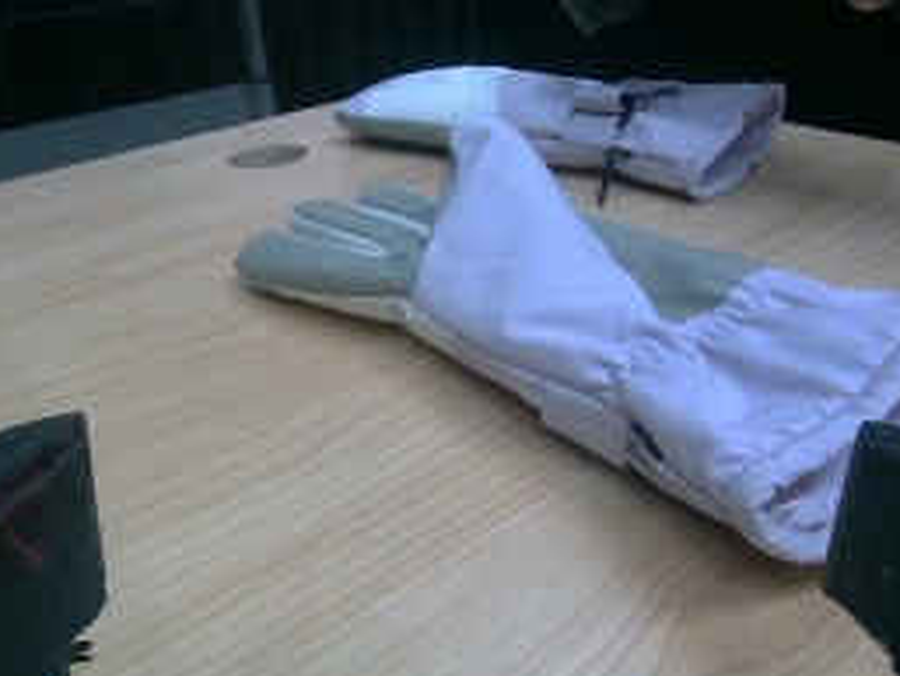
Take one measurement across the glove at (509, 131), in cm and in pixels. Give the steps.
Physical size ≈ 24.0 cm
Edge pixels: (340, 121), (766, 148)
Apparent size = sqrt((766 - 340)^2 + (148 - 121)^2) = 427 px
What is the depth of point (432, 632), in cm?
16.3
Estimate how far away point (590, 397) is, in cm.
19.5
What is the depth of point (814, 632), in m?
0.157
